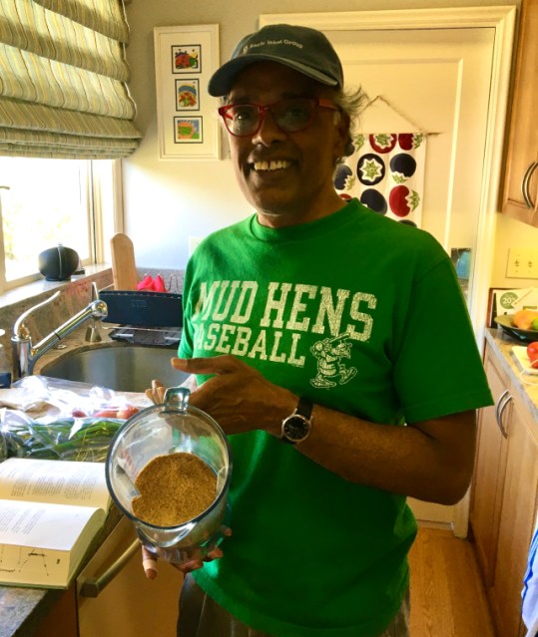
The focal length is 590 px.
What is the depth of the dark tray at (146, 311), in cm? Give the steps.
Endpoints: (99, 298), (182, 301)
True size ≈ 28.0 cm
Apparent size = √((182 - 99)² + (301 - 298)²) = 83 px
Depth = focal length · true size / apparent size = 590 · 28.0 / 83 = 199.0 cm
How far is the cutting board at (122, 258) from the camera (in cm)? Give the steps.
Endpoints: (121, 233), (126, 290)
True size ≈ 23.1 cm
Apparent size = √((126 - 121)² + (290 - 233)²) = 57 px
Depth = focal length · true size / apparent size = 590 · 23.1 / 57 = 239.1 cm
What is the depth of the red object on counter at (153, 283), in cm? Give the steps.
Endpoints: (137, 285), (165, 286)
True size ≈ 11.3 cm
Apparent size = √((165 - 137)² + (286 - 285)²) = 28 px
Depth = focal length · true size / apparent size = 590 · 11.3 / 28 = 238.1 cm
